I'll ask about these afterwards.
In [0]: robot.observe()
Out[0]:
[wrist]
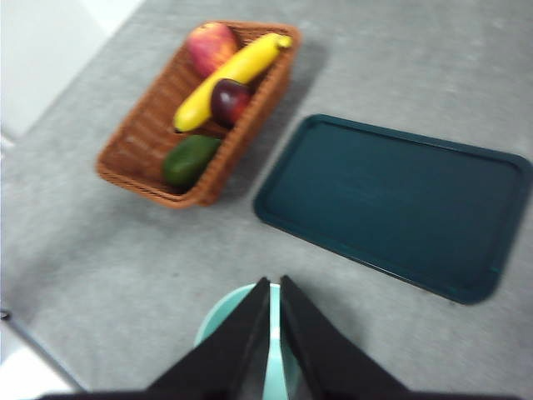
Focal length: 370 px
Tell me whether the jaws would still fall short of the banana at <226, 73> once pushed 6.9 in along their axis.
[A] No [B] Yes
B
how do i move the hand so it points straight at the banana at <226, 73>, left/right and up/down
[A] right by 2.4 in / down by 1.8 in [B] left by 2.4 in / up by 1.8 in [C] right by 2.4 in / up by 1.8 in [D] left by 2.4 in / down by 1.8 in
B
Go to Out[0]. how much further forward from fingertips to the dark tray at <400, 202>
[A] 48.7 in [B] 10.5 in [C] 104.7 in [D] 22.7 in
B
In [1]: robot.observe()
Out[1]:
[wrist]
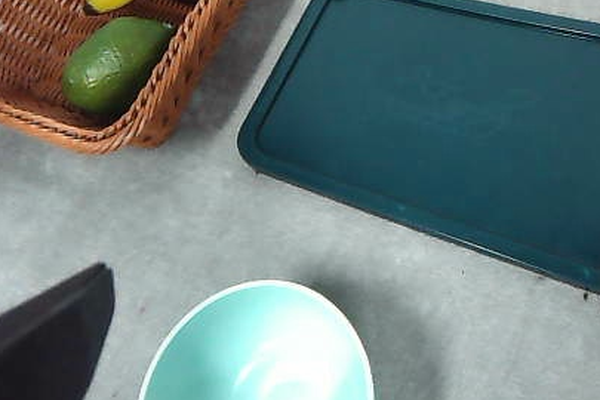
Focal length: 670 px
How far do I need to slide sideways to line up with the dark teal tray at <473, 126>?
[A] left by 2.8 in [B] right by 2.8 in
B
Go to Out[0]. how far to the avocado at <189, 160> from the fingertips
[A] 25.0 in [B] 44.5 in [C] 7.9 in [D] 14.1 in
D
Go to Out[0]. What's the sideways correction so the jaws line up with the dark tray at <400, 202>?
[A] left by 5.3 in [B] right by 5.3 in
B
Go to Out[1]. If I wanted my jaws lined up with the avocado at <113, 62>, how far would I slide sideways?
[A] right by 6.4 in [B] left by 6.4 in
B
